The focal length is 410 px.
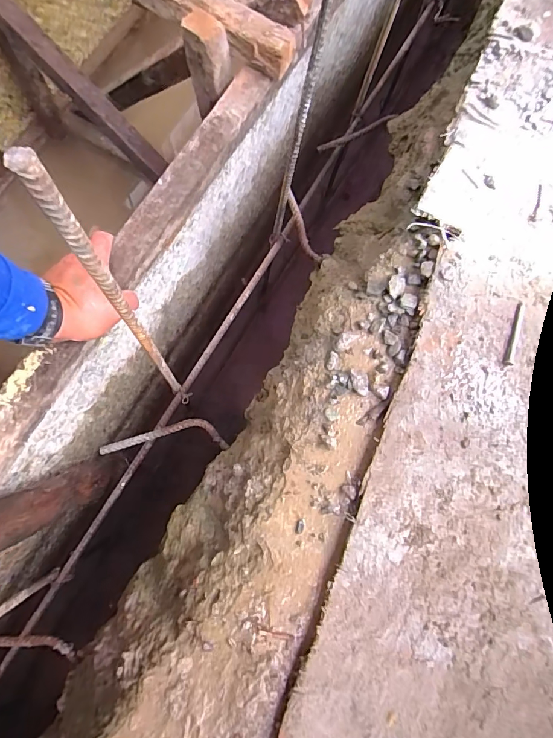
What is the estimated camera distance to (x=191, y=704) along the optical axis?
14.22 inches

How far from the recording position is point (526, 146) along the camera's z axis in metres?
0.478

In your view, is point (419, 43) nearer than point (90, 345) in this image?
No

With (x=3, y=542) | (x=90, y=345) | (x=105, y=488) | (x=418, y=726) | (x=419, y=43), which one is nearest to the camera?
(x=418, y=726)

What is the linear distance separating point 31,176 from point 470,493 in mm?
413

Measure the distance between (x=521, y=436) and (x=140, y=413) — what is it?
652mm

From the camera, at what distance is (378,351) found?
1.424 ft

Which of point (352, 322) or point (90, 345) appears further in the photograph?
point (90, 345)

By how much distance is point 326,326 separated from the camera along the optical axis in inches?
17.83

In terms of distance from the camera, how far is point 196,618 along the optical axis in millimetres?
381

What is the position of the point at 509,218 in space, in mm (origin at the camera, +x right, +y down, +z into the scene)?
(261, -169, 454)

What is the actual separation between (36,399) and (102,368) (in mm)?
111

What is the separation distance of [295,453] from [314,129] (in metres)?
0.781

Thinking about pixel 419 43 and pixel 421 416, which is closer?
pixel 421 416

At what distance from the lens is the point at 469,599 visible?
1.218 feet

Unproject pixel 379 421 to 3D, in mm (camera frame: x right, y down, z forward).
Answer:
(105, 54, 413)

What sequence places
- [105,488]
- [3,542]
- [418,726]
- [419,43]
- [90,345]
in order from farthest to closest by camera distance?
1. [419,43]
2. [105,488]
3. [90,345]
4. [3,542]
5. [418,726]

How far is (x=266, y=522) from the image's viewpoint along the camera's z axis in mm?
398

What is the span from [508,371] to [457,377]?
0.175ft

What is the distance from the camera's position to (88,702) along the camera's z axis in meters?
0.407

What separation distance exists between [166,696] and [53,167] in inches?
45.38

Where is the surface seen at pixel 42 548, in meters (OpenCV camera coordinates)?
(-0.410, 0.315, 0.711)

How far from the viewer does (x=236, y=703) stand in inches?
14.20
